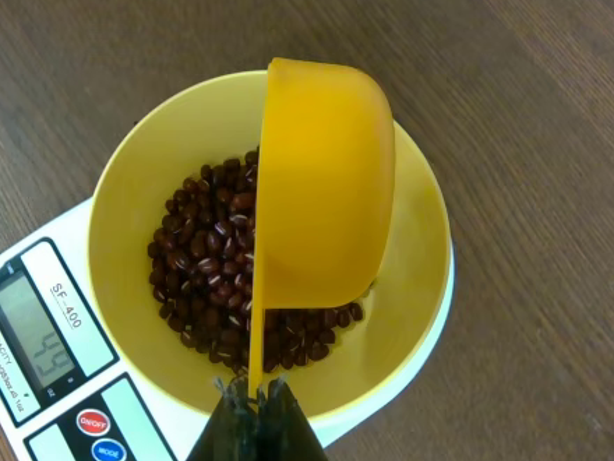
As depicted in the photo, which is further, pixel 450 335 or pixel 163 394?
pixel 450 335

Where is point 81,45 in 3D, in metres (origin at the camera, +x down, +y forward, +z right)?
(-0.106, 0.249, -0.129)

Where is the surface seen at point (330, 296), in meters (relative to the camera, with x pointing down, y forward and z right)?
(0.018, 0.122, 0.006)

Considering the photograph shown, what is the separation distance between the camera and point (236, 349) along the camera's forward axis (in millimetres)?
172

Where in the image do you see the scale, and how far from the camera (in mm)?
(30, 334), 193 mm

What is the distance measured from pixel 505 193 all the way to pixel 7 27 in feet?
0.973

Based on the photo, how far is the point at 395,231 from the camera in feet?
0.580

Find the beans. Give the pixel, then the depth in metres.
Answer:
(205, 271), 0.173 metres

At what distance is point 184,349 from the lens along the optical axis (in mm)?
168

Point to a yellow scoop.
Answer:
(325, 180)

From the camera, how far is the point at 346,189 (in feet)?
0.371

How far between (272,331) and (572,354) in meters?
0.161

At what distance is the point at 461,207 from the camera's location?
250mm

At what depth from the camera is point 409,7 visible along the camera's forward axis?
0.276m

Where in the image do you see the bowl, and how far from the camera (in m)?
(122, 194), 0.157 m

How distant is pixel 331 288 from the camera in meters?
0.120

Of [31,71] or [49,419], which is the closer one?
[49,419]

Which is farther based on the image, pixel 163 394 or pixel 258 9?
pixel 258 9

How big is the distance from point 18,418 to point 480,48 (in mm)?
309

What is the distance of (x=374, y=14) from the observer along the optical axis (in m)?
0.273

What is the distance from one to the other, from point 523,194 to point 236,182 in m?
0.160
